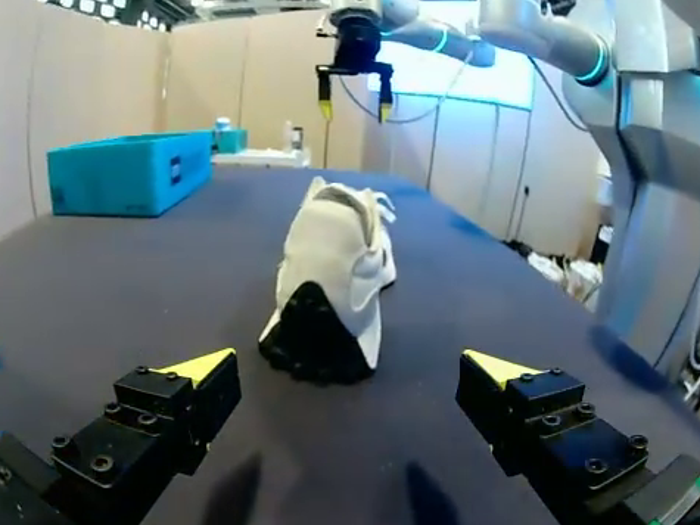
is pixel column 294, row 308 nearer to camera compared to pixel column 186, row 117 Yep.
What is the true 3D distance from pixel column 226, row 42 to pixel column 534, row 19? 2.58 m.
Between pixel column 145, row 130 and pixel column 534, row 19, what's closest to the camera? Pixel column 534, row 19.
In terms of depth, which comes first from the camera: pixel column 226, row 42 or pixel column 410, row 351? Pixel column 410, row 351.
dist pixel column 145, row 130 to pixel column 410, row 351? 2.93 m.
